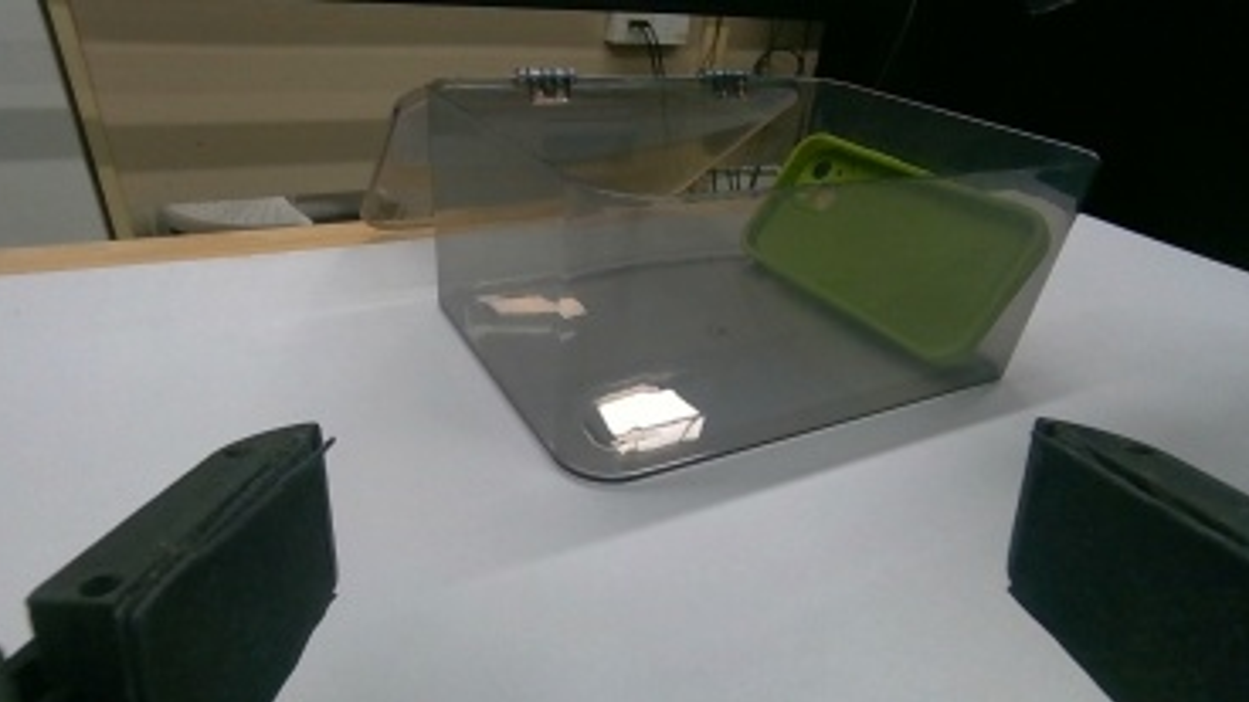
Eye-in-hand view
**Question:** How wide is the green phone case at pixel (911,249) where the fingers would close on it?
**Answer:** 5.1 cm

**Question:** Which is the closer of the two, the box at pixel (748,252) or the green phone case at pixel (911,249)?
**Answer:** the box

**Question:** If you stretched a string from the green phone case at pixel (911,249) straight to the box at pixel (748,252), how long would it be?
**Answer:** 7.3 cm

